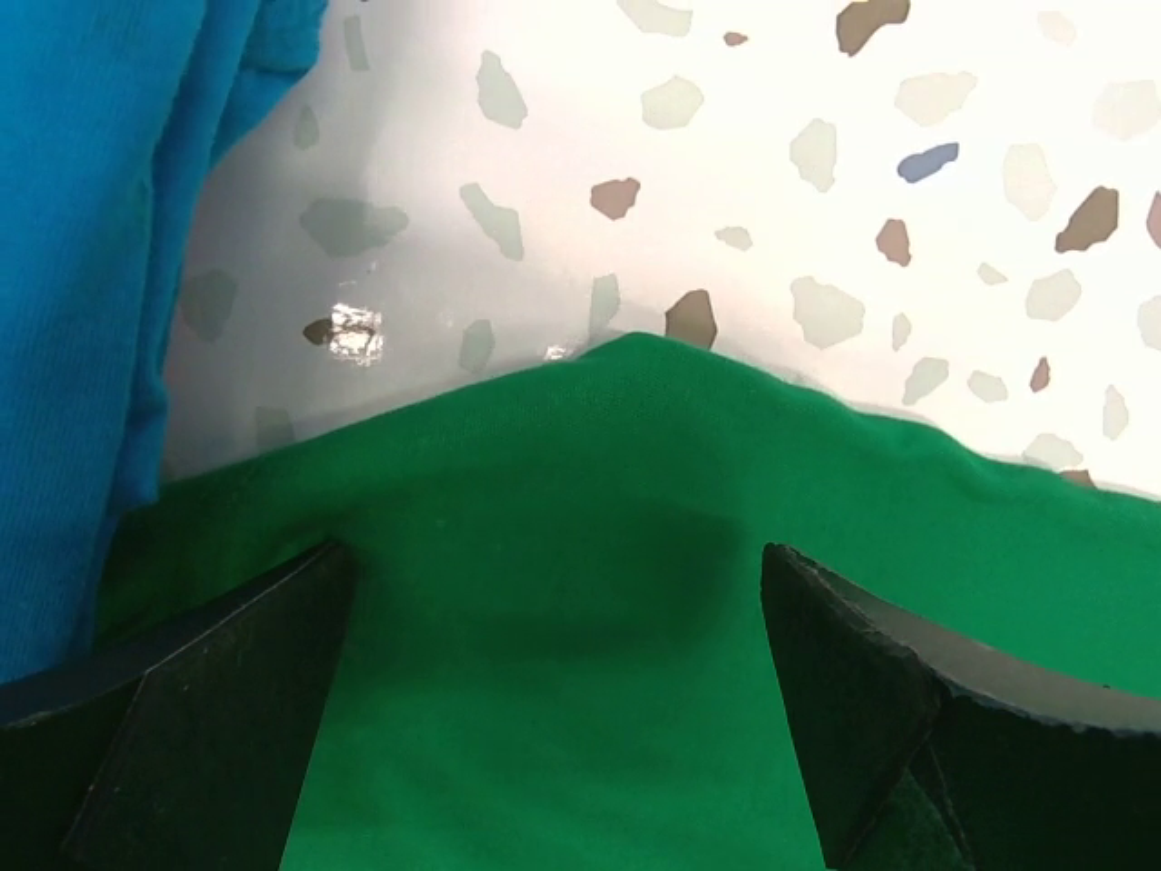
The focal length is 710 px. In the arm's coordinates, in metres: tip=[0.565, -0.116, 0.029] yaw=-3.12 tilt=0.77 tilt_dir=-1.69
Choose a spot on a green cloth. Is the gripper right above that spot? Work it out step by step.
Green cloth: at (554, 699)
Going straight down, the gripper lands at: (550, 551)
Gap right in the picture ~ 0.000 m
Gap up in the picture ~ -0.034 m
Picture right, in the arm's axes = (cos(yaw), sin(yaw)) = (cos(-3.12), sin(-3.12)) = (-1.000, -0.022)
Picture up, in the arm's axes = (-sin(yaw), cos(yaw)) = (0.022, -1.000)
Move = gap right * picture right + gap up * picture up = 0.000 * (-1.000, -0.022) + (-0.034) * (0.022, -1.000) = (-0.001, 0.034) m
Goal = tip + move = (0.565, -0.116) + (-0.001, 0.034) = (0.564, -0.082) m
Distance to move = sqrt((-0.001)**2 + 0.034**2) = 0.034 m
Lined up (within 0.02 m)? 0.034 >= 0.02, so no
